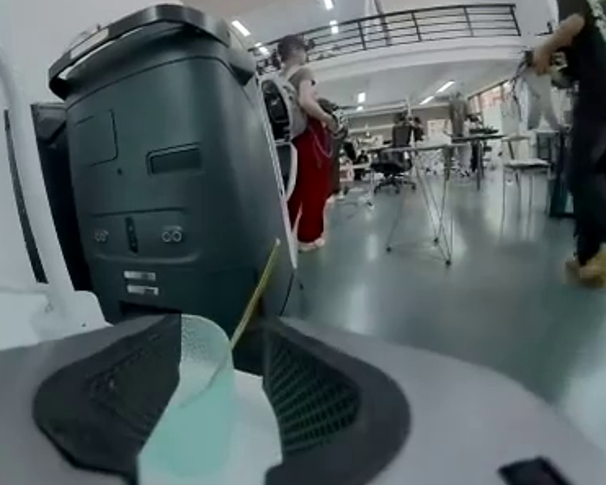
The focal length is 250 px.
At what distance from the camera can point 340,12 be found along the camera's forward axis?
4.125m

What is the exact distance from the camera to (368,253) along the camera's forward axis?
5.895 ft

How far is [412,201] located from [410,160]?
966 millimetres

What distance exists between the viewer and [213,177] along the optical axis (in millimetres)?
460

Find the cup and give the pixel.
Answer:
(188, 407)

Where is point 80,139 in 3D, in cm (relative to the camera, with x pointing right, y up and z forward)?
(-55.1, 25.3, 41.5)

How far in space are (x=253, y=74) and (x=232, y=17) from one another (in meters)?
6.223

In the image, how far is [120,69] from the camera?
1.163 ft

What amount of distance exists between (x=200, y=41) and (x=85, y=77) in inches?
12.72

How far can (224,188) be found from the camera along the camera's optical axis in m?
0.478

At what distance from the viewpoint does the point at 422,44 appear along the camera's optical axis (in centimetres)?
388.6

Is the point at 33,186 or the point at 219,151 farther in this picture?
the point at 219,151

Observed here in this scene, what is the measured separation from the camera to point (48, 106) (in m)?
0.494

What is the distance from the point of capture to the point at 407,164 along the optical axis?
12.132 feet

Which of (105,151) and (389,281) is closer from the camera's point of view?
(105,151)

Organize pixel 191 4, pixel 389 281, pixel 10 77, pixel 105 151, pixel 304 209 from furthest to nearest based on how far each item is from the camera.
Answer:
pixel 191 4 → pixel 304 209 → pixel 389 281 → pixel 105 151 → pixel 10 77

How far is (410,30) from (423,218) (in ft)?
13.895

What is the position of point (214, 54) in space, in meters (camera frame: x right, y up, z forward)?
(-0.164, 0.399, 0.405)
